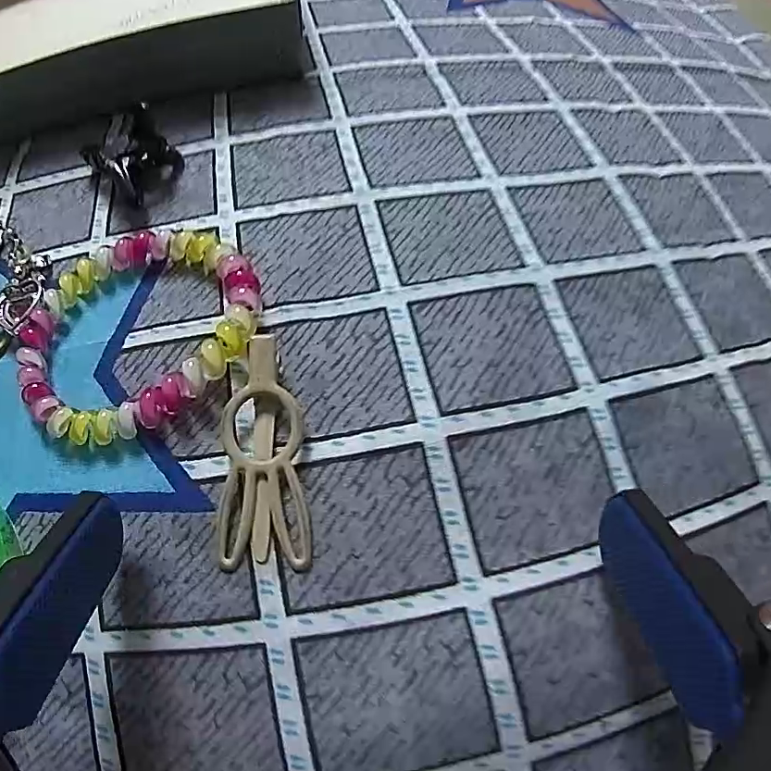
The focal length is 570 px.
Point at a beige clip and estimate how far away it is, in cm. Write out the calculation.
Position in the image: (258, 487)
Edge pixels: (253, 337), (265, 562)
Span in the image = √((265 − 253)² + (562 − 337)²) = 225 px
Real span ≈ 5.2 cm
Distance from the camera = focal length × real span / span in the image = 570 × 5.2 / 225 = 13.2 cm
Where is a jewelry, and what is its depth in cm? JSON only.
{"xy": [196, 249], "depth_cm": 15.8}
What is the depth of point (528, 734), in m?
0.09
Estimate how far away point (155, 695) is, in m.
0.10
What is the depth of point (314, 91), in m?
0.20
